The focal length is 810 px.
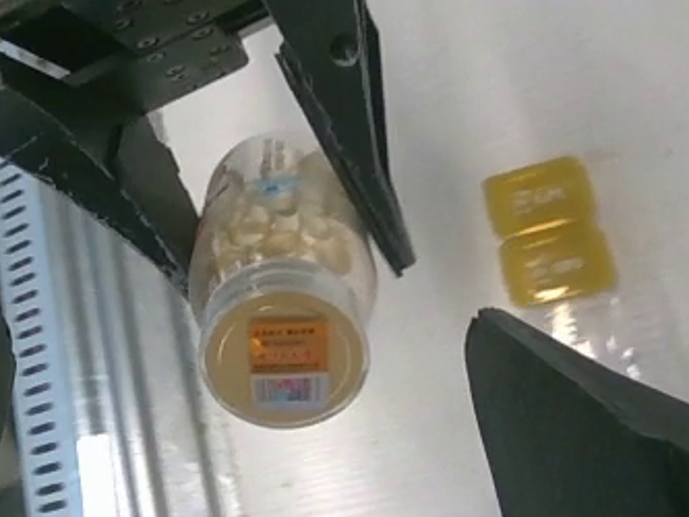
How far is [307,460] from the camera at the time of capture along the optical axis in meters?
0.380

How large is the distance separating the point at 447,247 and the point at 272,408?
20.0cm

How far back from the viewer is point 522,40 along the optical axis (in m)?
0.384

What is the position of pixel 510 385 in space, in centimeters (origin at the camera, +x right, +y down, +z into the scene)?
(2.5, 2.0, 13.1)

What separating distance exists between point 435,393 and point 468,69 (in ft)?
0.503

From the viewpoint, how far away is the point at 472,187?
379 millimetres

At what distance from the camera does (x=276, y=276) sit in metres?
0.186

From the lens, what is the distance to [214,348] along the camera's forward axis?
184 mm

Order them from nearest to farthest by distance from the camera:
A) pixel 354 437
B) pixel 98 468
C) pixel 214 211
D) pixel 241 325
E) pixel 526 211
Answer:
1. pixel 241 325
2. pixel 214 211
3. pixel 526 211
4. pixel 354 437
5. pixel 98 468

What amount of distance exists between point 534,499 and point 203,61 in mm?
165

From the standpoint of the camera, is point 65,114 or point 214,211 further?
point 214,211

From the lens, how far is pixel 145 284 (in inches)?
16.91

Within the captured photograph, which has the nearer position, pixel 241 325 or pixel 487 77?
pixel 241 325

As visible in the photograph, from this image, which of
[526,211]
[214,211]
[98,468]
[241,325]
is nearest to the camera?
[241,325]

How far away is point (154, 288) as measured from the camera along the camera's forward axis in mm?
427

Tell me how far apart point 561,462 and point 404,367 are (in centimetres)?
26.4

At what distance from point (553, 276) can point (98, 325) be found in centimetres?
24.2

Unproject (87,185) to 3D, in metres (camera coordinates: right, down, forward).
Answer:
(-0.067, -0.019, 0.203)

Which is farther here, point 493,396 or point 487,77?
point 487,77

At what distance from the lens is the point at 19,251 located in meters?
0.461

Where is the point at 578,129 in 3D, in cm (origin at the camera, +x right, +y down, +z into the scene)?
(10.3, -5.8, 36.9)

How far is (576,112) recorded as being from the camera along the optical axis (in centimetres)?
37.1

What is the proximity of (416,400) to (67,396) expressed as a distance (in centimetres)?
19.5
